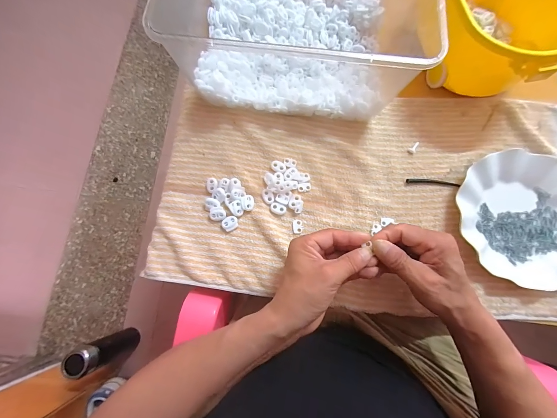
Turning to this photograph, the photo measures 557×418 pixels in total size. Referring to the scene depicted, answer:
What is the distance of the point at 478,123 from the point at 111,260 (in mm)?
1001

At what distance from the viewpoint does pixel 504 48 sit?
0.301 m

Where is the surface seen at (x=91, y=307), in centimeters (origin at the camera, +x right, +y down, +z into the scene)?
(-58.4, 30.6, 78.6)

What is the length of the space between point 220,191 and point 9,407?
664mm

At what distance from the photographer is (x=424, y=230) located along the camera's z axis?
26.6 centimetres

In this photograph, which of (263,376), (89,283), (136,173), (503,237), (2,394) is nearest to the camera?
(263,376)

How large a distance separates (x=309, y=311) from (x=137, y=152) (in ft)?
3.047

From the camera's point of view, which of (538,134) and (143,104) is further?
(143,104)

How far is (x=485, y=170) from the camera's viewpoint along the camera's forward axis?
0.353m

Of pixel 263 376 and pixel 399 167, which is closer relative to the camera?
pixel 263 376

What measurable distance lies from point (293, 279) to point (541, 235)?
1.158 ft

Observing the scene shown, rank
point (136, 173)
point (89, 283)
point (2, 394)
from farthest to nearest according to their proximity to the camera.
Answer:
point (136, 173) > point (89, 283) > point (2, 394)

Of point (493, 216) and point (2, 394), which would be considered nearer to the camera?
point (493, 216)

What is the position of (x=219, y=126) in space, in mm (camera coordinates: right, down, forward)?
(-90, -127, 388)

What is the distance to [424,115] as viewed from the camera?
0.389 meters

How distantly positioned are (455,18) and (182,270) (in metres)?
0.474

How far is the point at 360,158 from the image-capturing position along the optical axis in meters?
0.370

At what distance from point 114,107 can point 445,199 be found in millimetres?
1123

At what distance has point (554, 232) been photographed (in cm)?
34.3

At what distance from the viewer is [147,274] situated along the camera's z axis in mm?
335

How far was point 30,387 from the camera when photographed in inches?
22.78

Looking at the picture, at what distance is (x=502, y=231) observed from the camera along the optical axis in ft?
1.128

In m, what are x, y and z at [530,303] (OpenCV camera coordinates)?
(0.331, 0.124, 0.330)
